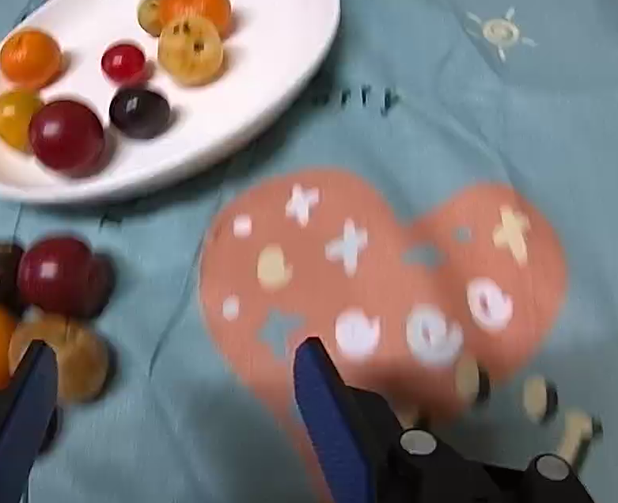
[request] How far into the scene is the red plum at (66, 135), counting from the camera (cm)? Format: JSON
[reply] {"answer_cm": 21.1}
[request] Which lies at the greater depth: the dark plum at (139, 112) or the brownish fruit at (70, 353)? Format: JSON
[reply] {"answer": "dark plum"}
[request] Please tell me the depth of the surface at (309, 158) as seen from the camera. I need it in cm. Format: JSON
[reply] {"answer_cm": 22.4}
